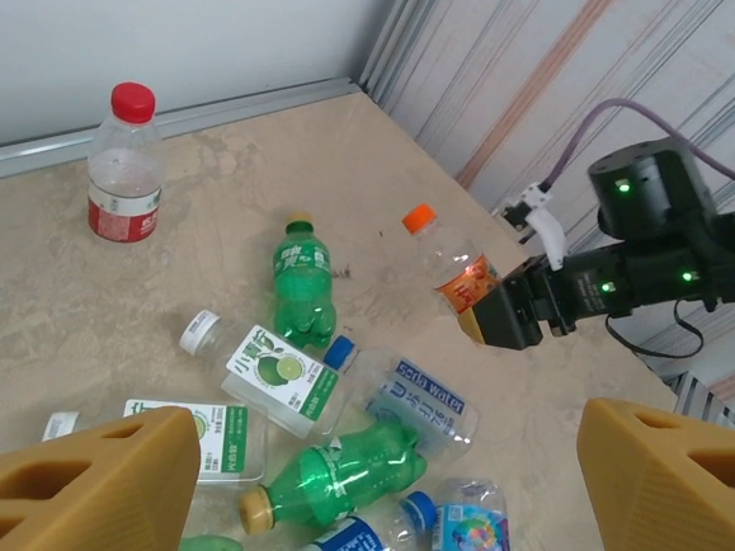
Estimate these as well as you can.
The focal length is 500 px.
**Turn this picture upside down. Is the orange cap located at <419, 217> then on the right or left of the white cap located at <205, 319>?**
left

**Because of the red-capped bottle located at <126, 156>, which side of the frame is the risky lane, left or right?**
left

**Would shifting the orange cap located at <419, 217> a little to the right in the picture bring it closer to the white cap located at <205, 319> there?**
no

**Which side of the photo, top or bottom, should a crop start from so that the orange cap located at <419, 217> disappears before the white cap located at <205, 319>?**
top

